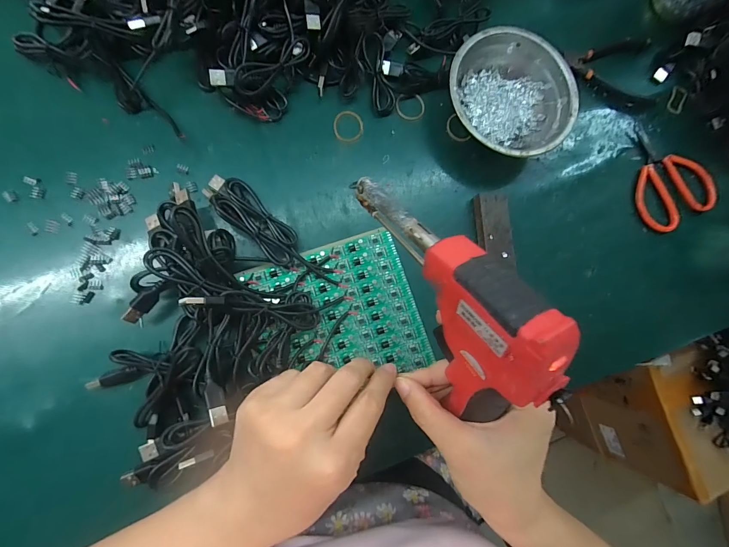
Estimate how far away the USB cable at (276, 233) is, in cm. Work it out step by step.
Edge pixels: (217, 175), (327, 281)
Physical size ≈ 13.6 cm
Size in pixels = √((327 - 217)² + (281 - 175)²) = 153 px
Focal length ≈ 340 px
Distance from the camera = focal length · physical size / size in pixels = 340 · 13.6 / 153 = 30.2 cm
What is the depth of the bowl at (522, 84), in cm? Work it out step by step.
Edge pixels: (514, 26), (514, 157)
Physical size ≈ 13.1 cm
Size in pixels = 157 - 26 = 131 px
Distance from the camera = focal length · physical size / size in pixels = 340 · 13.1 / 131 = 34.0 cm
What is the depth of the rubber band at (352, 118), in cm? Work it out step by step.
Edge pixels: (348, 110), (348, 143)
Physical size ≈ 3.2 cm
Size in pixels = 143 - 110 = 33 px
Distance from the camera = focal length · physical size / size in pixels = 340 · 3.2 / 33 = 33.0 cm
